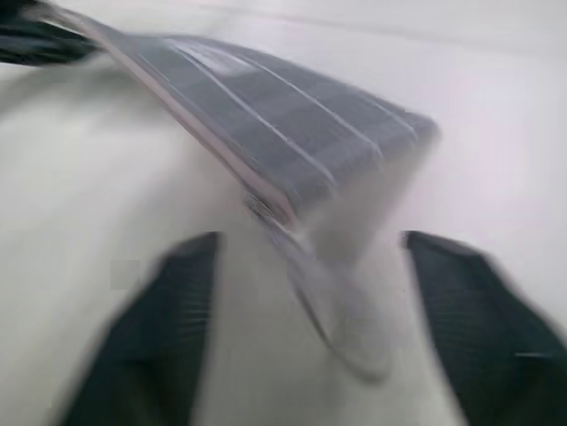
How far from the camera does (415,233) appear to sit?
10.1 cm

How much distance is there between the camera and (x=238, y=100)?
152 mm

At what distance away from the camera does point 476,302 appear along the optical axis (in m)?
0.070

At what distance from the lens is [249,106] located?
0.488 ft

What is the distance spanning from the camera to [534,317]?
0.213ft

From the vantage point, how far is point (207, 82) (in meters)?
0.163

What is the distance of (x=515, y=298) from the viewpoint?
0.068 metres

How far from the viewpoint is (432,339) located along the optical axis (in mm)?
85
